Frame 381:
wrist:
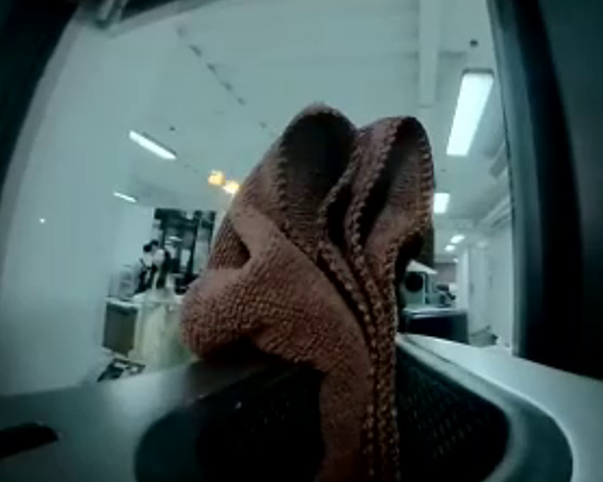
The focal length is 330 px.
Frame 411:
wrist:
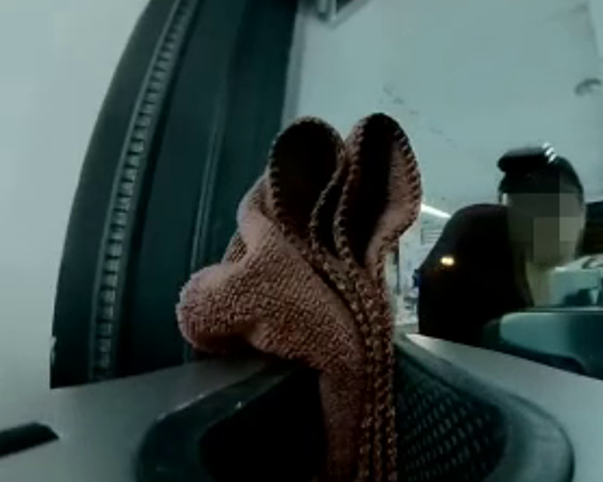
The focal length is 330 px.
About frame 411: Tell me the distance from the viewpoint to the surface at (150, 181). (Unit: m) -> Somewhere near 0.327 metres.
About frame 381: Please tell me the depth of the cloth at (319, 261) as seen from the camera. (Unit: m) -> Its depth is about 0.094 metres.
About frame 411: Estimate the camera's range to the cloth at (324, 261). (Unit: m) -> The depth is 0.091 metres.
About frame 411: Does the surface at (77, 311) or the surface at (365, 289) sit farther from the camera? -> I'd go with the surface at (77, 311).
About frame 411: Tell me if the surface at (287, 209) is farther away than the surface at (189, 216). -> no
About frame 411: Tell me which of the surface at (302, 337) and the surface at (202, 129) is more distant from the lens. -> The farther one is the surface at (202, 129).
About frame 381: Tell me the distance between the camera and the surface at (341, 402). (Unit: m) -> 0.093 metres.
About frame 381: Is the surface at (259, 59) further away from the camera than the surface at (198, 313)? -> yes
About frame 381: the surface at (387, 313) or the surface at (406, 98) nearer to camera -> That's the surface at (387, 313).
